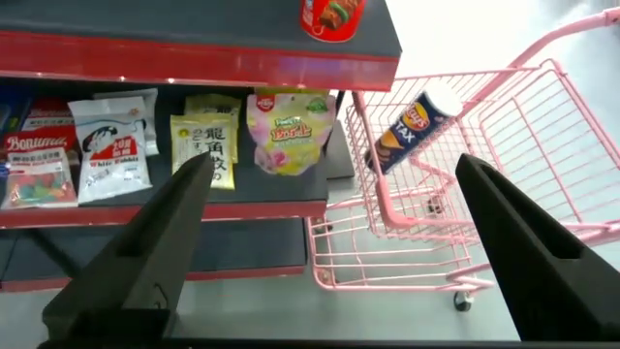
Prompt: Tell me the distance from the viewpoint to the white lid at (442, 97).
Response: 488 millimeters

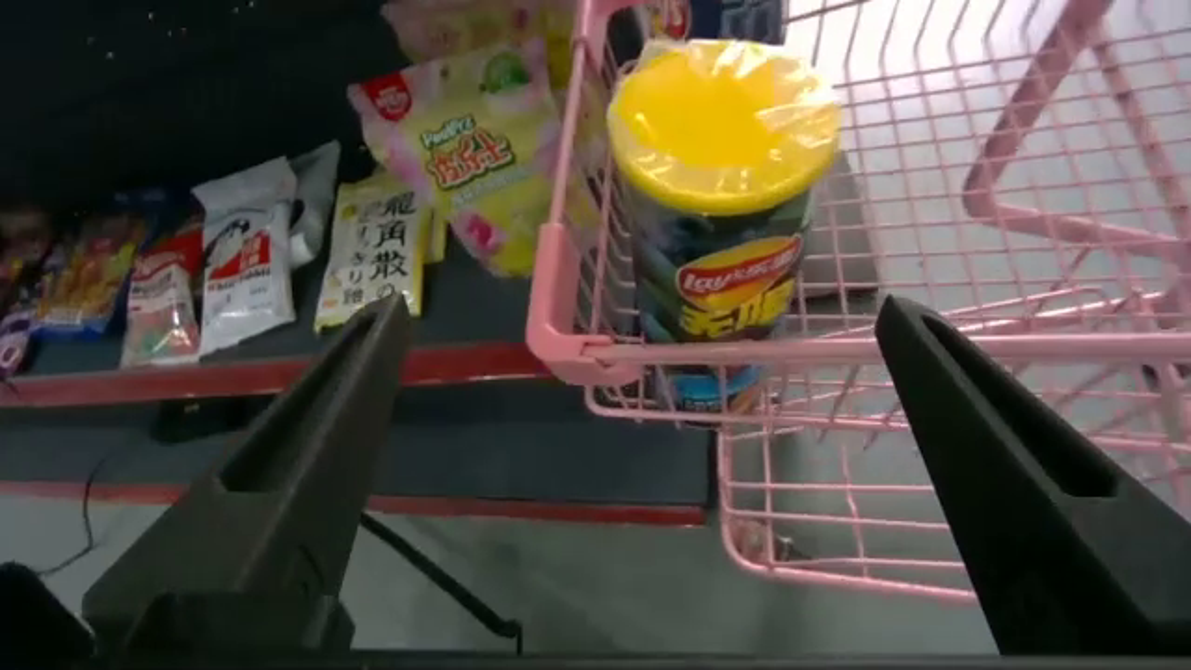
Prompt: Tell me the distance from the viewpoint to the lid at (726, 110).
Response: 182 millimeters

